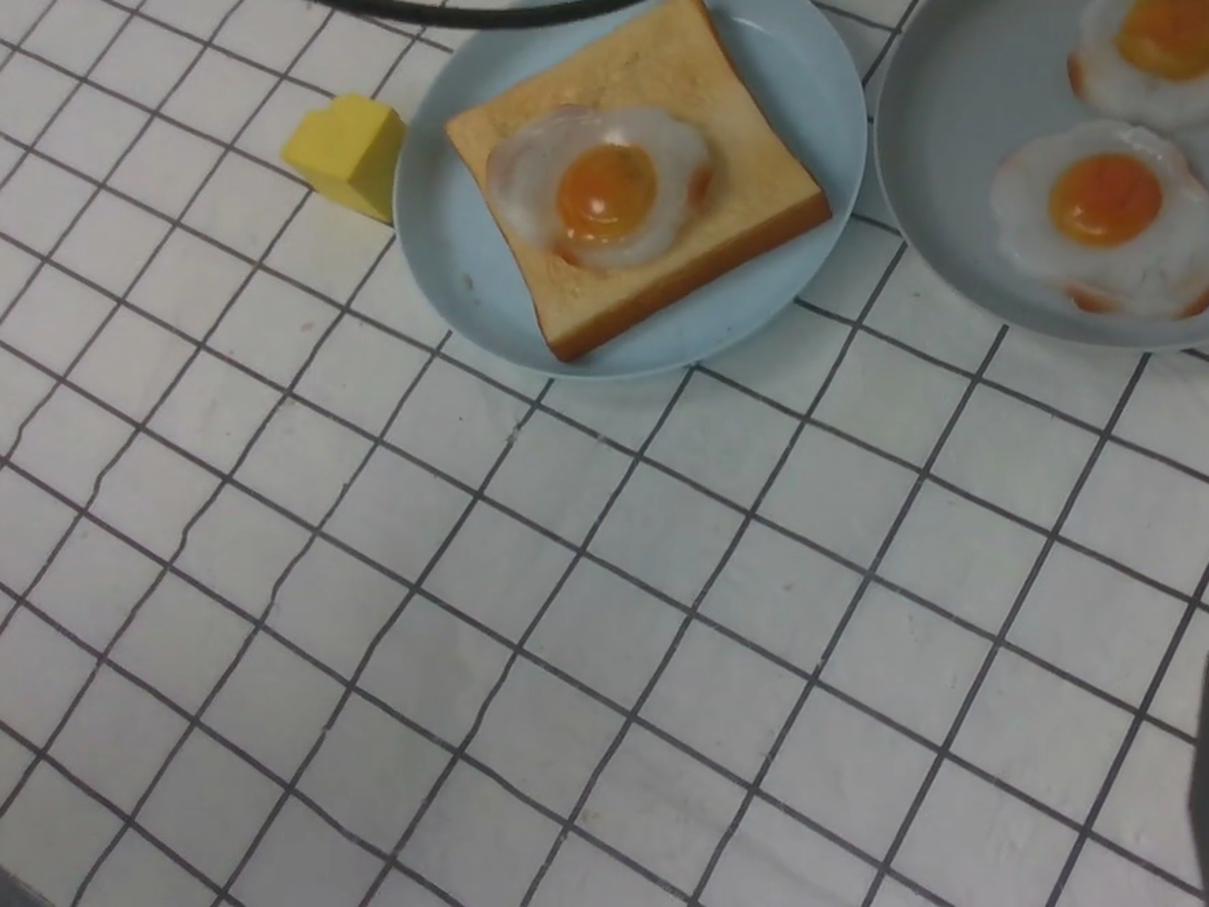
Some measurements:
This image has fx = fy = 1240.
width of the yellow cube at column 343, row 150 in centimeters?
4.0 centimetres
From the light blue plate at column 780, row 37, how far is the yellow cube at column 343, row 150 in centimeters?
17.7 centimetres
